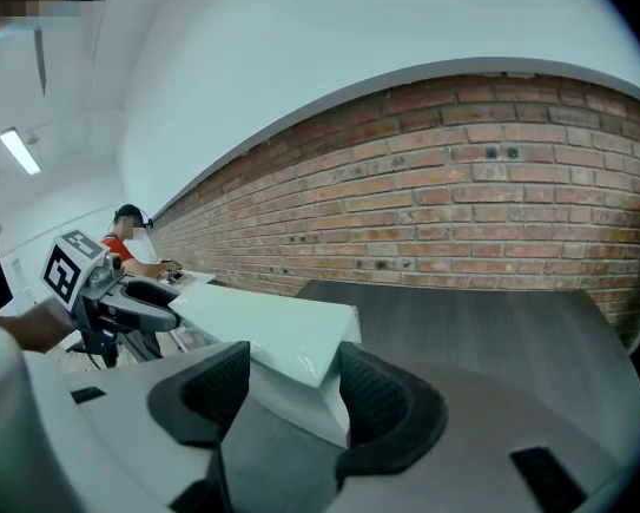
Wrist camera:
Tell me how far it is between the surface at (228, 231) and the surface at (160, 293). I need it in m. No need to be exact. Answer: 0.98
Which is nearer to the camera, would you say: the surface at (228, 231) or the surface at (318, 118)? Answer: surface at (318, 118)
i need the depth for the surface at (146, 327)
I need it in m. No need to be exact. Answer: 0.14
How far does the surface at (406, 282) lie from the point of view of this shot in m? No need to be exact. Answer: 0.67
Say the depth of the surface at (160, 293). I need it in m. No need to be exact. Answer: 0.20
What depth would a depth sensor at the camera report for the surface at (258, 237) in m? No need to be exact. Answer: 0.96
